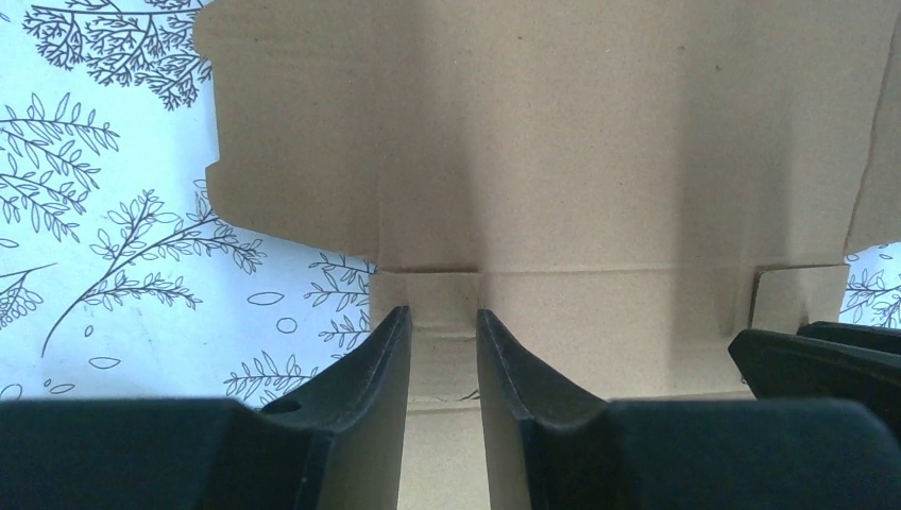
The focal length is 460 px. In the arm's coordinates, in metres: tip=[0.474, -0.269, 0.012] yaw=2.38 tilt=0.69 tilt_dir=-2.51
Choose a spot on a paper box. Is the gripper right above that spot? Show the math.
Paper box: at (598, 167)
Where the gripper would land: (444, 312)
Gap right in the picture ~ 0.050 m
Gap up in the picture ~ 0.049 m
Picture right, in the arm's axes = (cos(yaw), sin(yaw)) = (cos(2.38), sin(2.38)) = (-0.724, 0.690)
Picture up, in the arm's axes = (-sin(yaw), cos(yaw)) = (-0.690, -0.724)
Move = gap right * picture right + gap up * picture up = 0.050 * (-0.724, 0.690) + 0.049 * (-0.690, -0.724) = (-0.070, -0.001) m
New position = tip + move = (0.474, -0.269) + (-0.070, -0.001) = (0.404, -0.270) m
Length of the move = sqrt((-0.070)**2 + (-0.001)**2) = 0.070 m
Lined up (within 0.02 m)? 0.070 >= 0.02, so no
